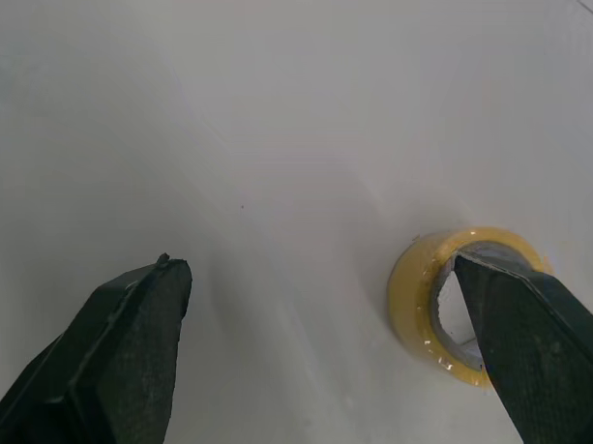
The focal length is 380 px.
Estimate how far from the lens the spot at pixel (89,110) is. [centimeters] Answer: 11.0cm.
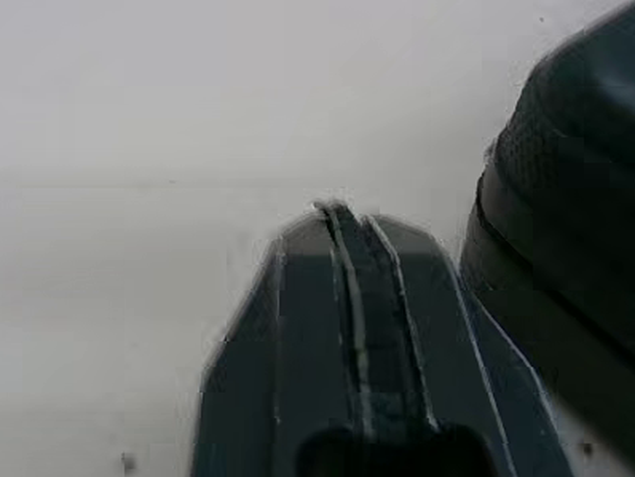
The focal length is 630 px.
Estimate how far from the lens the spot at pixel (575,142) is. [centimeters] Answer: 9.3cm.
